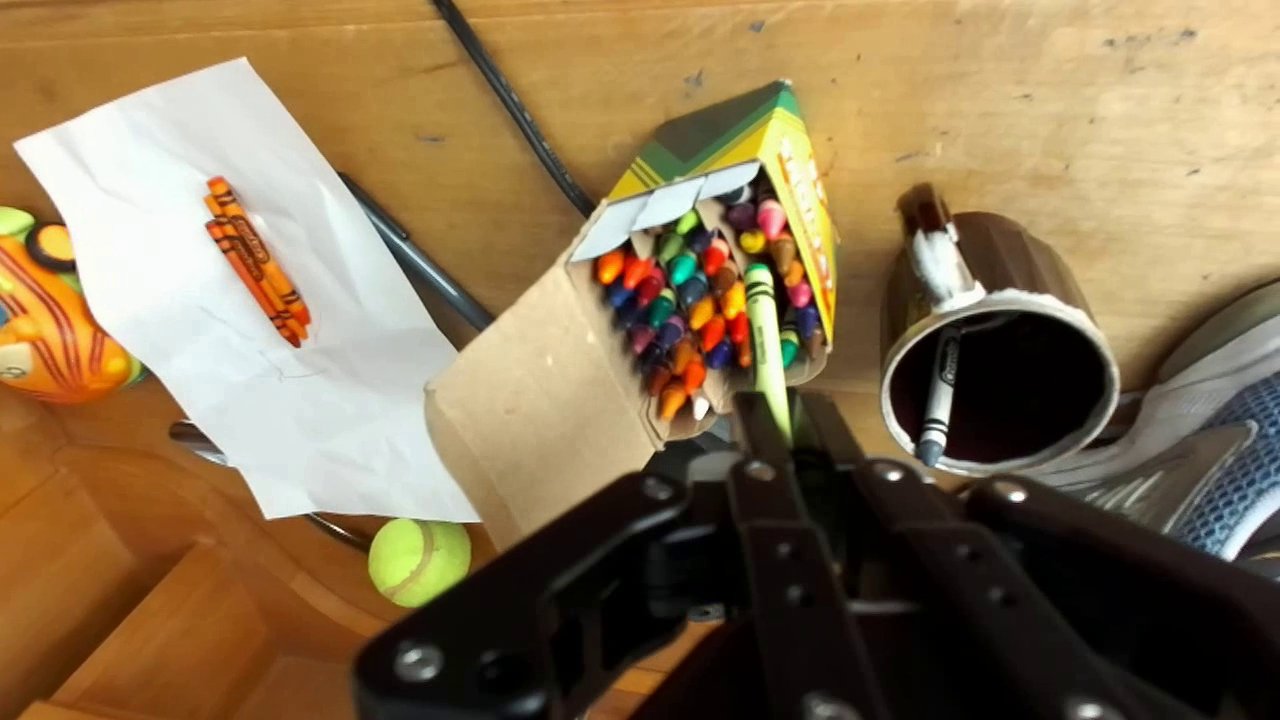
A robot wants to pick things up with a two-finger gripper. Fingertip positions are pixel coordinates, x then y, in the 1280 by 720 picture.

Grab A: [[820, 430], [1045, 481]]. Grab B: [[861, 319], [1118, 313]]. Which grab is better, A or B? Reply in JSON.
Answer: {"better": "B", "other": "slips"}

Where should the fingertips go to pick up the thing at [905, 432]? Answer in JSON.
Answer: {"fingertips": [[858, 316], [1126, 343]]}

